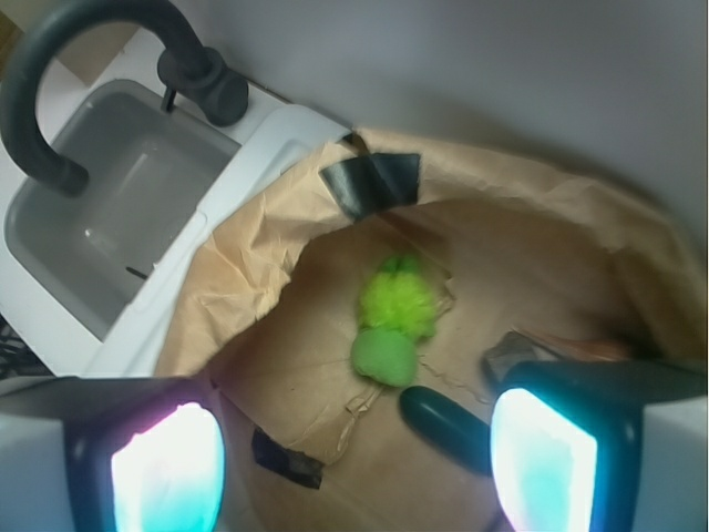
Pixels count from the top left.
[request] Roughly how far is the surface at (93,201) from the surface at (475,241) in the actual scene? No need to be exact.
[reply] approximately 0.39 meters
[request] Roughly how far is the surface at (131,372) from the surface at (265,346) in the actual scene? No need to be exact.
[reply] approximately 0.11 meters
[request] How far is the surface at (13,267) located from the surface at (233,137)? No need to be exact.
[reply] approximately 0.25 meters
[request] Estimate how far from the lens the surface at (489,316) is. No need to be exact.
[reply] approximately 0.24 meters
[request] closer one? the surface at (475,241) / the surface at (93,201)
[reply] the surface at (475,241)
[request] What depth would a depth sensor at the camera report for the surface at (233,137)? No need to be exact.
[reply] approximately 0.32 meters
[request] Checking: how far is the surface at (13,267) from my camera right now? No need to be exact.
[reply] approximately 0.33 meters
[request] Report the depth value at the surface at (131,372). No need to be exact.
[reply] approximately 0.26 meters
